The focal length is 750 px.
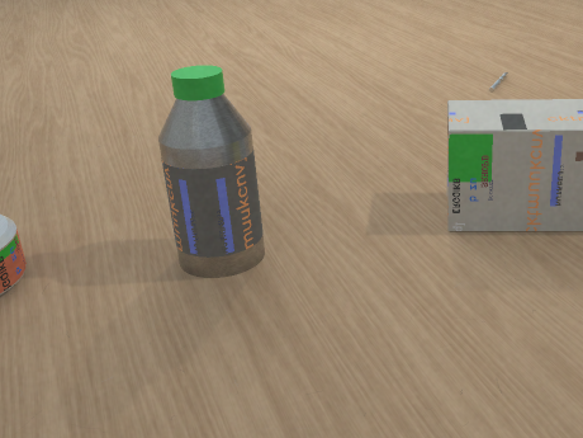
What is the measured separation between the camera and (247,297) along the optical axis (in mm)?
457

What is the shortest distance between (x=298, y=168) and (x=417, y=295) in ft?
0.73

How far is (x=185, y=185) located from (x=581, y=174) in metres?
0.25

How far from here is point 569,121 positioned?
47.6cm

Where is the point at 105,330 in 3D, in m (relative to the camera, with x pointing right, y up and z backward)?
(-0.104, -0.063, -0.440)

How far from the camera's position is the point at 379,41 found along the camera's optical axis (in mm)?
1029

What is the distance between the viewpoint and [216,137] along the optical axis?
1.462 feet

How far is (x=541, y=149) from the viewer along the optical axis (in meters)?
0.47

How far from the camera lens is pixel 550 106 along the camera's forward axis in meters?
0.51

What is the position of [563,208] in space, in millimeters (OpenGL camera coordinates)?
(183, 7, -487)

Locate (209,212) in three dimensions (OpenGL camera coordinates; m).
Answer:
(-0.049, 0.004, -0.462)

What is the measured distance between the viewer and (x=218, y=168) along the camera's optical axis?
17.73 inches

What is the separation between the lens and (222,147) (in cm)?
44.6

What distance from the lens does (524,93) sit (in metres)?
0.78
